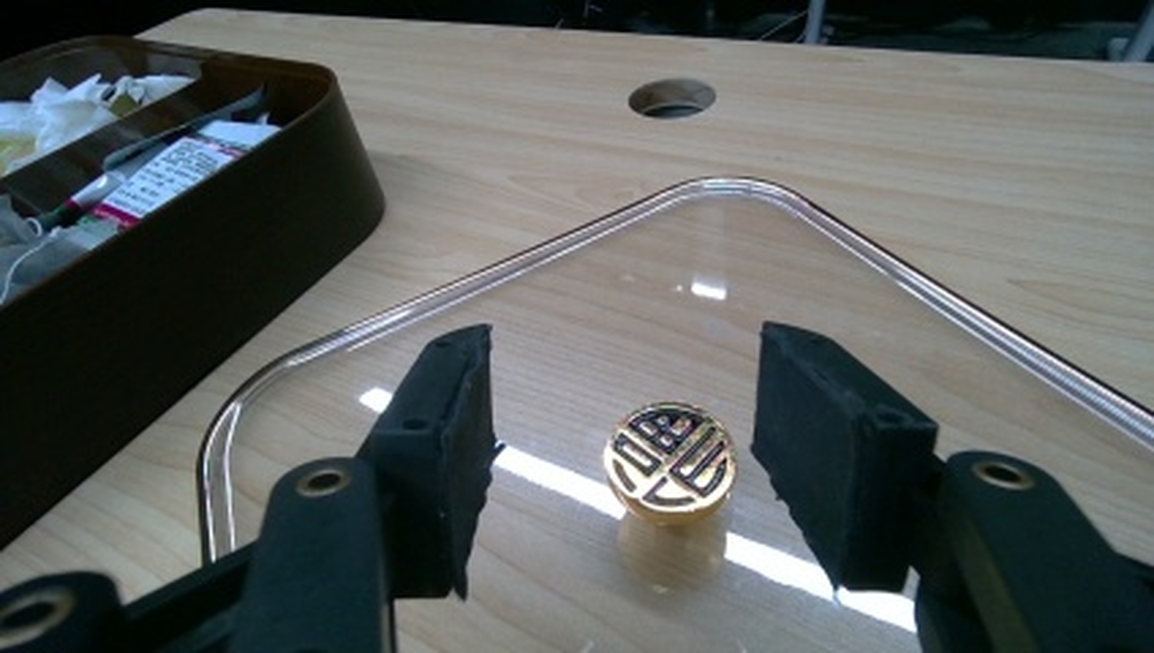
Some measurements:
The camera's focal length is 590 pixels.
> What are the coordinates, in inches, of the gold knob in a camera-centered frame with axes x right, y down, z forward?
(0.9, 1.4, 5.8)
